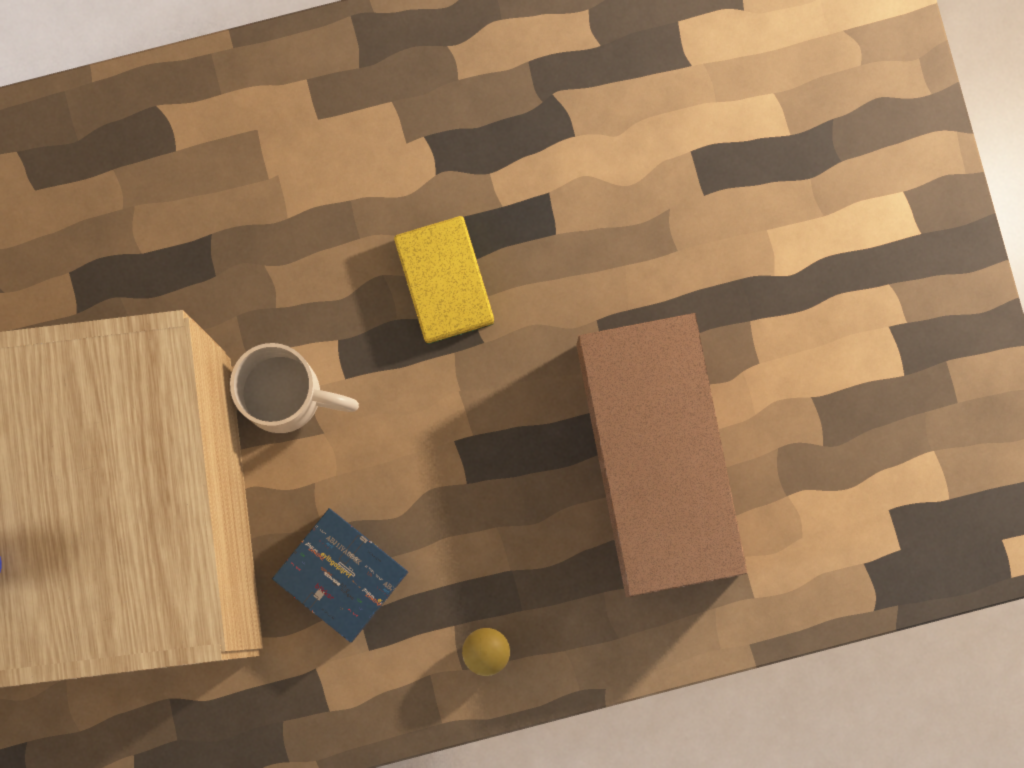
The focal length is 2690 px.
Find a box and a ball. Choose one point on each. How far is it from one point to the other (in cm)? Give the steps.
Box: at (660, 455), depth ≈ 218.9 cm
Ball: at (486, 651), depth ≈ 221.1 cm
Gap across the image ≈ 21.5 cm
Depth gap = 221.1 − 218.9 = 2.2 cm
Total distance = √(gap across the image² + depth gap²) = √(21.5² + 2.2²) = 21.6 cm
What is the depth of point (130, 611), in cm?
195.4
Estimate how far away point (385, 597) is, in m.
2.224
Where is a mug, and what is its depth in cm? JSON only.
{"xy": [280, 389], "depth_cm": 226.7}
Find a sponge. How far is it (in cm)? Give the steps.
Position in the image: (444, 280)
Edges: (428, 225), (460, 334)
Size in the image = √((460 − 428)² + (334 − 225)²) = 114 px
True size ≈ 9.6 cm
Depth = focal length × true size / size in the image = 2690 × 9.6 / 114 = 226.5 cm
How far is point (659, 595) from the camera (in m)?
2.256
